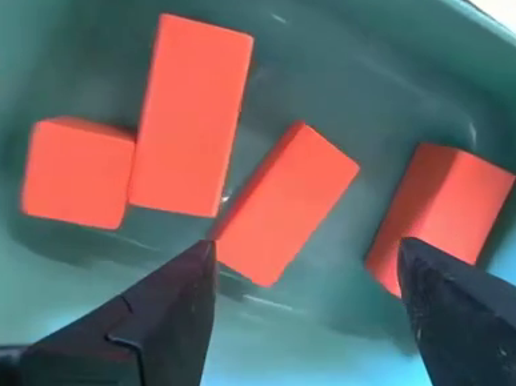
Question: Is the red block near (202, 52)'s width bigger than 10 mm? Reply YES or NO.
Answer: YES

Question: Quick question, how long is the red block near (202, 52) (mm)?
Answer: 60 mm

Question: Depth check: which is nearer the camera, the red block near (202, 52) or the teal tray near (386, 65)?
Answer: the red block

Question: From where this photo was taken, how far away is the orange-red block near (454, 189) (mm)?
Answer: 166 mm

